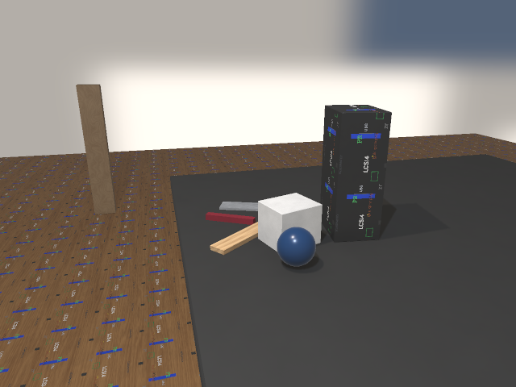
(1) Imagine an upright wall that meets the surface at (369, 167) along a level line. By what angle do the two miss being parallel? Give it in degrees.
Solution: 0
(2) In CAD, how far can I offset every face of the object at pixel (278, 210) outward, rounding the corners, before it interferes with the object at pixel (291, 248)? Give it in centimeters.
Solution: 0.6
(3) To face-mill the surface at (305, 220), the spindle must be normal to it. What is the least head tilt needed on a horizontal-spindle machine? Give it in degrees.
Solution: 0
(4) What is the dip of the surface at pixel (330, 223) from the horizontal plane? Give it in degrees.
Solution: 90
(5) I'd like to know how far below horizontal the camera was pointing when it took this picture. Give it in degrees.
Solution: 19
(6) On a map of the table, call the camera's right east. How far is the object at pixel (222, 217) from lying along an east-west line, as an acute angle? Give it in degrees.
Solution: 16
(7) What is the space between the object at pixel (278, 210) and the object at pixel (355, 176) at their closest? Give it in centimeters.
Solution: 2.3
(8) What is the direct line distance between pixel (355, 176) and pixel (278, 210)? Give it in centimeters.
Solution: 13.3
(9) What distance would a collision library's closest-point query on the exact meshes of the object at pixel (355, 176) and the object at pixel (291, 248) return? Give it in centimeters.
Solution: 7.0
